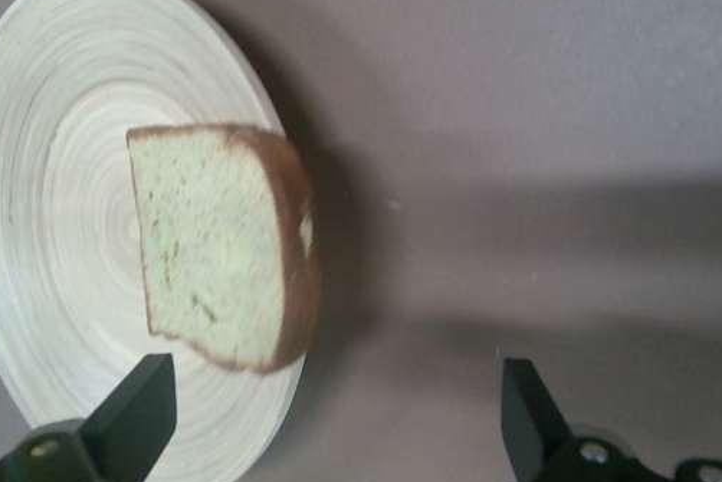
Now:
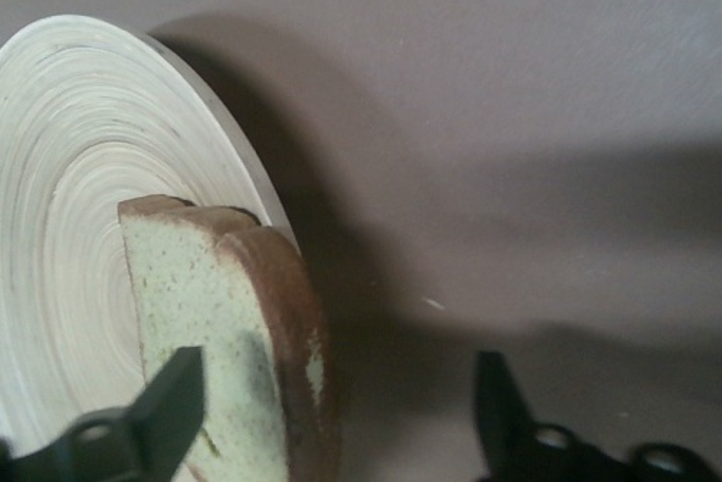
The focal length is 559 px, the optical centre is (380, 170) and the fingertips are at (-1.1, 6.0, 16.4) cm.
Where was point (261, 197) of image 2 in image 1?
[263, 109]
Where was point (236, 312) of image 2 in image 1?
[244, 191]
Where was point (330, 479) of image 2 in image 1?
[314, 316]
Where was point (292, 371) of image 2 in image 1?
[289, 229]
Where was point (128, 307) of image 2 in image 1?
[126, 227]
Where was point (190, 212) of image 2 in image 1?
[200, 125]
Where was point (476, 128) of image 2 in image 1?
[431, 63]
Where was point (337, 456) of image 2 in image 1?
[319, 300]
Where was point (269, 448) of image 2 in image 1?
[267, 293]
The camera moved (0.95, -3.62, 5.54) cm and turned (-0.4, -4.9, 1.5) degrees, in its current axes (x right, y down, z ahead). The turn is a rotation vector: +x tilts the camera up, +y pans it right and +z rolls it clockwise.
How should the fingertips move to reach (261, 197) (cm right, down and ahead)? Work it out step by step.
Same point in image 1: (263, 109)
Lens distortion: small
With the camera's turn undone = (263, 109) rotated by (0.4, 4.9, -1.5) degrees = (310, 108)
Shift in y = 108 - 197 = -89 px
Pixels from centre = 108 - 170 = -62 px
Depth = (focal length × move down - pixels from centre × move ahead) / shift = (559 × (-3.62) - (-62) × 5.54) / (-89) = (-2023.58 - (-343.48)) / (-89) = -1680.1 / (-89) = 18.9 cm
Right of the camera = (x - centre x) × depth / focal length = (261 - 380) × 18.9 / 559 = -4.0 cm
Down from the camera = (y - centre y) × depth / focal length = (197 - 170) × 18.9 / 559 = 0.9 cm
Offset = (right, down, depth) - fingertips = (-4.0, 0.9, 18.9) - (-1.1, 6.0, 16.4) = (-2.9, -5.1, 2.5) cm
If I closed now, would that point be between the fingertips? no
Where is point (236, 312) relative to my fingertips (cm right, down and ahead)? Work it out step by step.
Same point in image 1: (244, 191)
Lens distortion: small
With the camera's turn undone = (244, 191) rotated by (0.4, 4.9, -1.5) degrees = (294, 190)
Shift in y = 190 - 312 = -122 px
Pixels from centre = 190 - 170 = 20 px
Depth = (focal length × move down - pixels from centre × move ahead) / shift = (559 × (-3.62) - 20 × 5.54) / (-122) = (-2023.58 - 110.8) / (-122) = -2134.38 / (-122) = 17.5 cm
Right of the camera = (x - centre x) × depth / focal length = (236 - 380) × 17.5 / 559 = -4.5 cm
Down from the camera = (y - centre y) × depth / focal length = (312 - 170) × 17.5 / 559 = 4.4 cm
Offset = (right, down, depth) - fingertips = (-4.5, 4.4, 17.5) - (-1.1, 6.0, 16.4) = (-3.4, -1.6, 1.1) cm
If I closed now, would that point be between the fingertips? maybe
